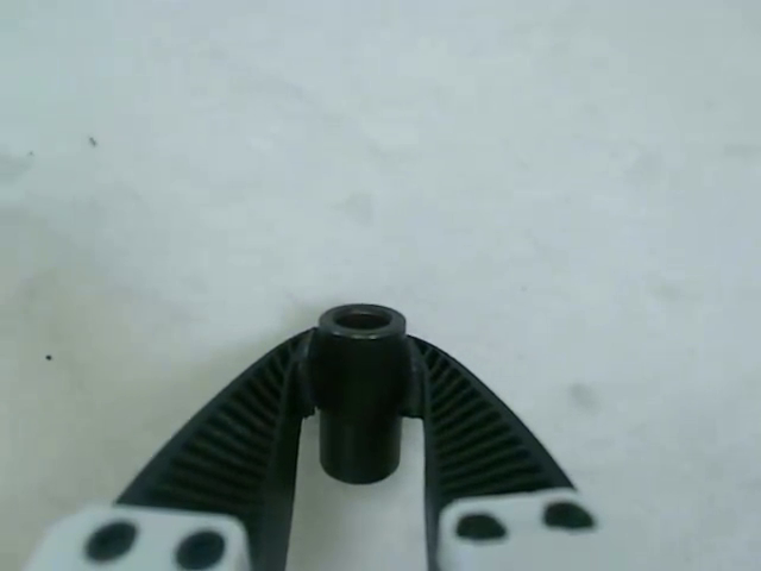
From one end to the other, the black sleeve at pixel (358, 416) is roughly 41 millimeters.
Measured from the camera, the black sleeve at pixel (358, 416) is 117 millimeters away.
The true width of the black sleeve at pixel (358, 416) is 22 millimeters.
